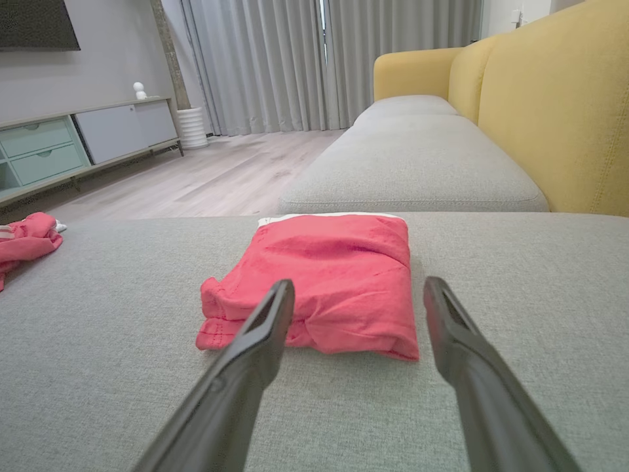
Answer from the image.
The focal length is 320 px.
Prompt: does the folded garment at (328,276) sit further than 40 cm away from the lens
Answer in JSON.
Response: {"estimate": false}

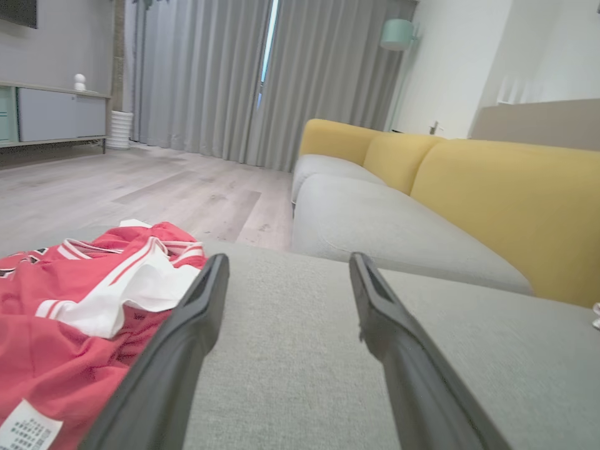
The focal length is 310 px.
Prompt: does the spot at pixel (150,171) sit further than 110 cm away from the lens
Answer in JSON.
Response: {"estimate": true}

